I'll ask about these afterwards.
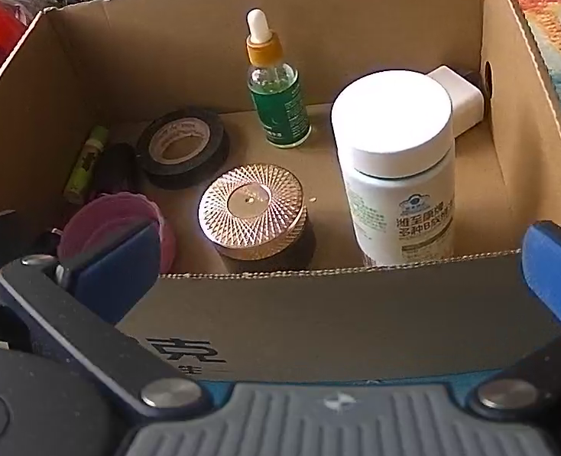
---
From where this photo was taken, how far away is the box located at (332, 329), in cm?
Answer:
22.5 centimetres
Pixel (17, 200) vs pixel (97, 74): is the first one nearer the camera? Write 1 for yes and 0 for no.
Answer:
1
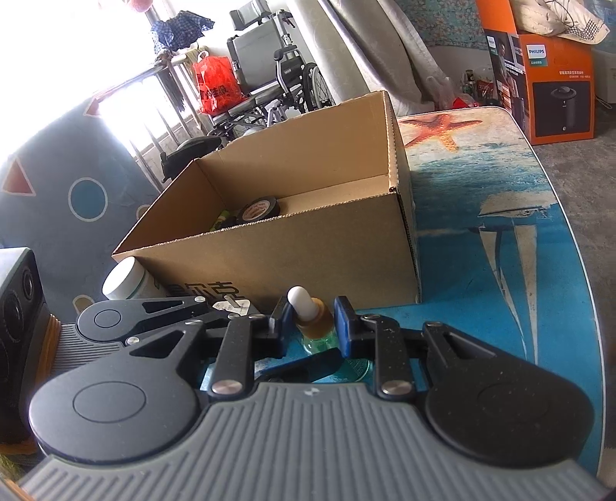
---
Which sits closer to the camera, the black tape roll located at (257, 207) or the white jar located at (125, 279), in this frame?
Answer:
The white jar
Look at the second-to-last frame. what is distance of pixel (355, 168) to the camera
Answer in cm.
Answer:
24.1 centimetres
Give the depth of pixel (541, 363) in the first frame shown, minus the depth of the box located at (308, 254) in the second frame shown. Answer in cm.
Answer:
-13.2 centimetres
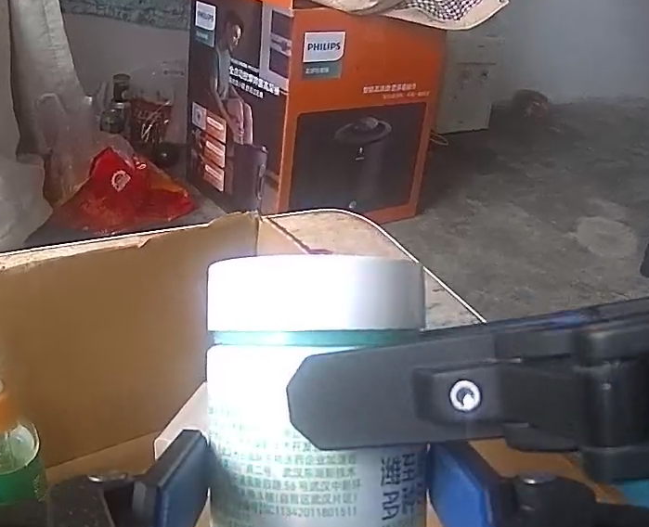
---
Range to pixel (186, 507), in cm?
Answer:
11.6 centimetres
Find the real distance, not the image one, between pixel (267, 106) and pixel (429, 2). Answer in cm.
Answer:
41.6 centimetres
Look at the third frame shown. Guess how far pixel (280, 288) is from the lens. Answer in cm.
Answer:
11.9 centimetres
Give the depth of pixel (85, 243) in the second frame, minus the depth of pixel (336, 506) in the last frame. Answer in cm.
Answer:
91.4 centimetres
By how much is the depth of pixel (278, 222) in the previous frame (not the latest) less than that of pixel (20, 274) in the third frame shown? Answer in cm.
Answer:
8.5 centimetres
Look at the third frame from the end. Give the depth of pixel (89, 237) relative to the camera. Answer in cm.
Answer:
35.9 centimetres
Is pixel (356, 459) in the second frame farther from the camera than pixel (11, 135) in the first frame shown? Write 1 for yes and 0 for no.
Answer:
0
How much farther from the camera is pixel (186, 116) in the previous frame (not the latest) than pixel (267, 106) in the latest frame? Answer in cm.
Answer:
32.4 centimetres
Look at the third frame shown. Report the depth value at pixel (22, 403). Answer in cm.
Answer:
29.0 centimetres
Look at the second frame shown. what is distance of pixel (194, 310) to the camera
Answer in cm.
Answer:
16.6 centimetres
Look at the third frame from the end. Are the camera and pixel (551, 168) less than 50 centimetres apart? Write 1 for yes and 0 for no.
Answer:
1
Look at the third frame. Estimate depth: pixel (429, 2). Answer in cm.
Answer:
140.4 centimetres
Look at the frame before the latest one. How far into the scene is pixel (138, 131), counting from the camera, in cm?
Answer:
139.5 centimetres
